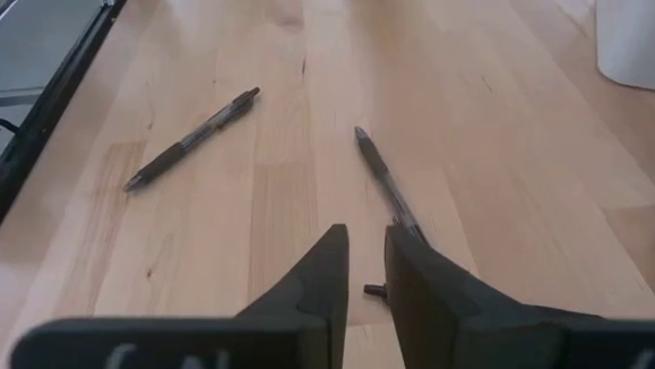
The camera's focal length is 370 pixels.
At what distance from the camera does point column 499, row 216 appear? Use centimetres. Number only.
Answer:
24.5
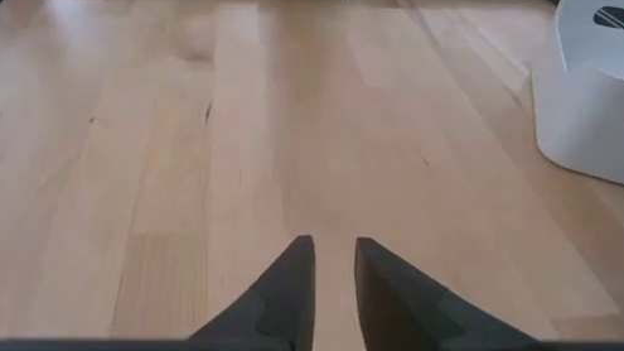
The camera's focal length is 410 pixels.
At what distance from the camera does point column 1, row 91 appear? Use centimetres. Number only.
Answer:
33.3
